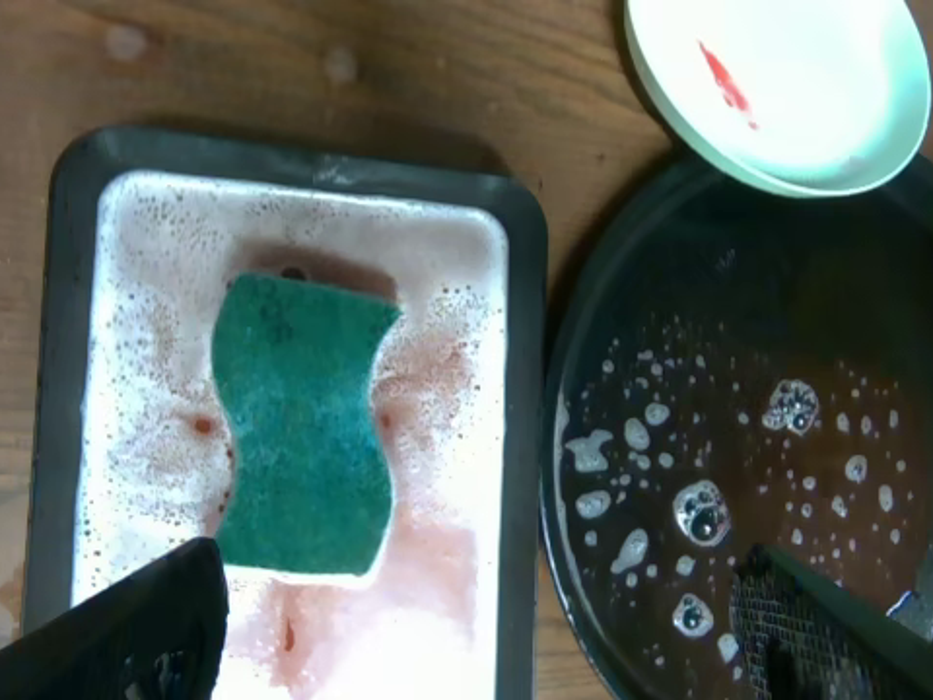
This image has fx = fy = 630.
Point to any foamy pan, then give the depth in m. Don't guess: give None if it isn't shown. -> x=70, y=391, 0.24 m
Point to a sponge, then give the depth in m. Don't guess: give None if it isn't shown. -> x=306, y=426, 0.25 m
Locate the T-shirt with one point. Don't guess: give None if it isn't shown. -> None
